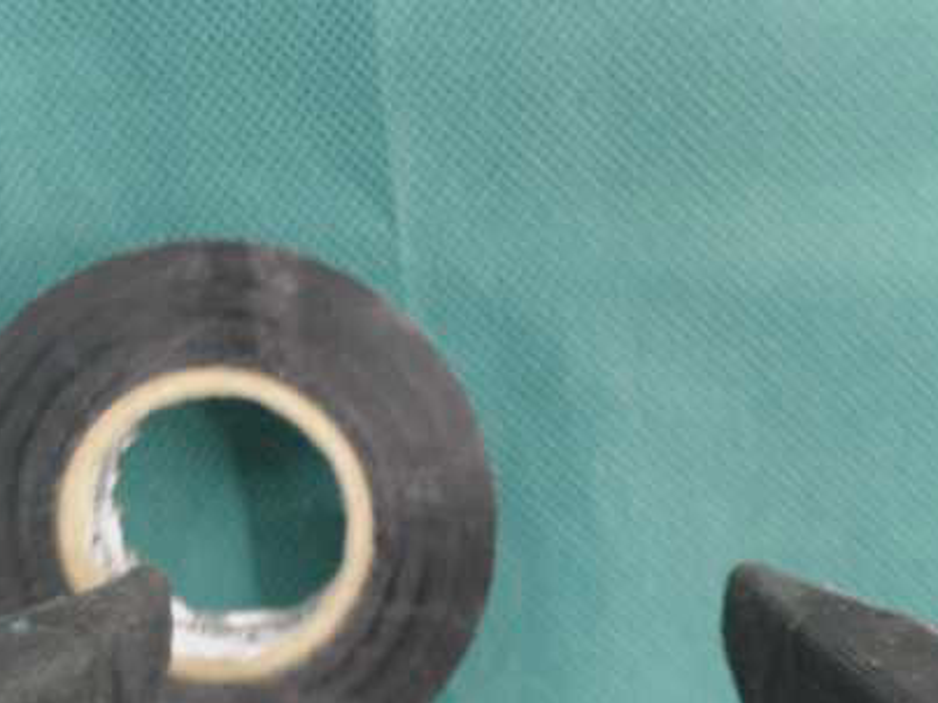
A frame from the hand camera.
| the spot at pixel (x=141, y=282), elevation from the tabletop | 1.6 cm. |
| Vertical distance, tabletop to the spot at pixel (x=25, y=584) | 1.6 cm. |
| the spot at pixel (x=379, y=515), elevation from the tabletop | 1.7 cm. |
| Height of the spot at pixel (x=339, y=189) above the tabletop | 0.0 cm. |
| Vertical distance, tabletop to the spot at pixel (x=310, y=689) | 1.7 cm. |
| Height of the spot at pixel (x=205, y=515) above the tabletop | 0.0 cm. |
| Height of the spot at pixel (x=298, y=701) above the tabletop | 1.7 cm. |
